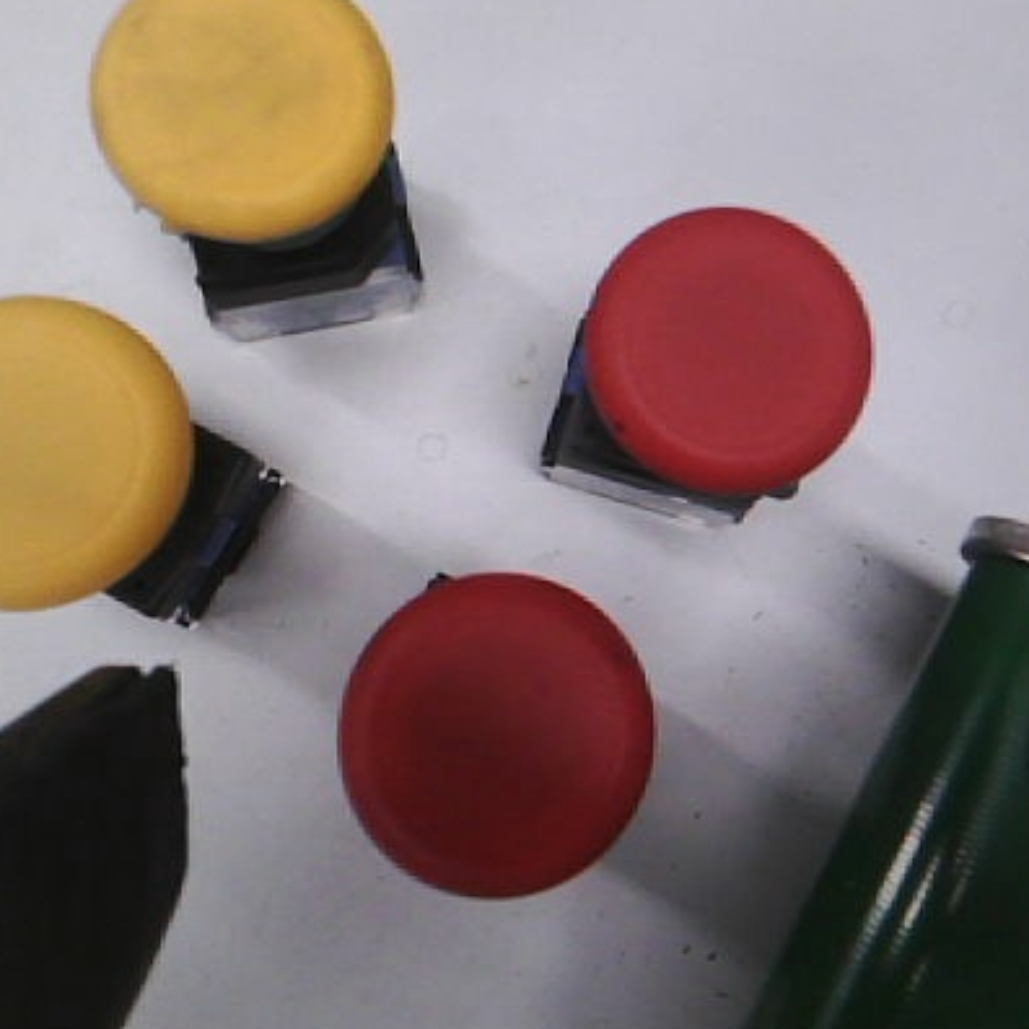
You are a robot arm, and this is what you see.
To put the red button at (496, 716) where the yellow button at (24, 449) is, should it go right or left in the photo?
Left

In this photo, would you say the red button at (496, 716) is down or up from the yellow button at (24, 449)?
Down

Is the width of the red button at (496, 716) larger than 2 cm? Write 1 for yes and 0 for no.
1

